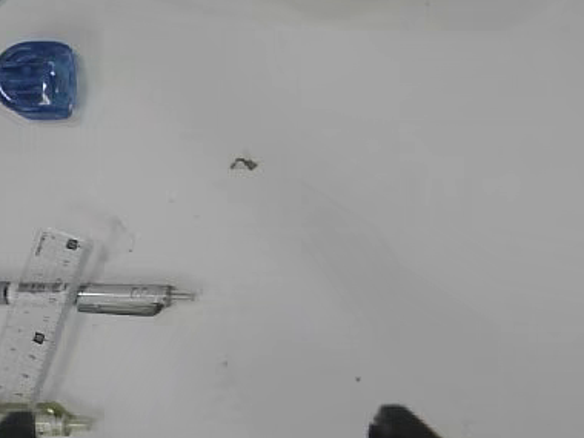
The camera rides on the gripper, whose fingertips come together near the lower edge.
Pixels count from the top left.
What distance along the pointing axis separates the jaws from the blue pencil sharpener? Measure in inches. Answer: 11.3 in
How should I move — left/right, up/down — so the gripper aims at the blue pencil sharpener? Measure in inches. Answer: left 3.0 in and up 0.2 in
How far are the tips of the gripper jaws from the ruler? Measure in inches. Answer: 10.7 in
